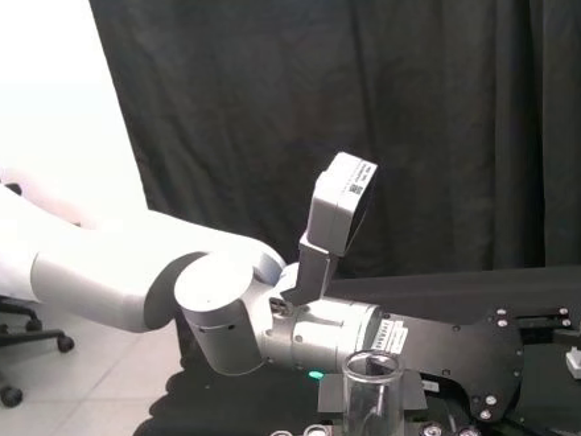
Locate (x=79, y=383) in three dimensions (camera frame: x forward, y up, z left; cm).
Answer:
(188.1, -57.4, 72.5)

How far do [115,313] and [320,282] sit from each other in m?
0.20

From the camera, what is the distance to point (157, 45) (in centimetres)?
133.1

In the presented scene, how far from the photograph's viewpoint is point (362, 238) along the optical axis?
1266mm

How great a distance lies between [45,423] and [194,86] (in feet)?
3.81

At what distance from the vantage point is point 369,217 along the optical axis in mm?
1239

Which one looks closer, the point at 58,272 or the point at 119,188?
the point at 58,272

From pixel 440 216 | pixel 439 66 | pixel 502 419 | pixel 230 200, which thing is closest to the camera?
pixel 502 419

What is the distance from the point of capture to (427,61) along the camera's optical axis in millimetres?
1063

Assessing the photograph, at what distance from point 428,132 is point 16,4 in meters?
1.82

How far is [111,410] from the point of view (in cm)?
170.9

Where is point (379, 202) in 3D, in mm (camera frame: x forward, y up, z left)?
(1216, 36, -211)

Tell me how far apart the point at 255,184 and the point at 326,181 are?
3.558ft

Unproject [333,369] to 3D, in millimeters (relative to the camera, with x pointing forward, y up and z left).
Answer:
(350, -101, -29)

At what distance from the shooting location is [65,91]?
7.132 ft

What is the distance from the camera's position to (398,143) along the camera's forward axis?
1.15 metres

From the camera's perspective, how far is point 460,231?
1.09 metres

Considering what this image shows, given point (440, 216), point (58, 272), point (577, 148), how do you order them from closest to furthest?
point (58, 272)
point (577, 148)
point (440, 216)

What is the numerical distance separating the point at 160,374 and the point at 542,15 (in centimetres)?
162.0

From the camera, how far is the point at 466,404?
304mm

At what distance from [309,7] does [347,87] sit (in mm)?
194

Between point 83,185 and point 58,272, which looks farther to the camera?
point 83,185

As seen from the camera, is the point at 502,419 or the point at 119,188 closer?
the point at 502,419
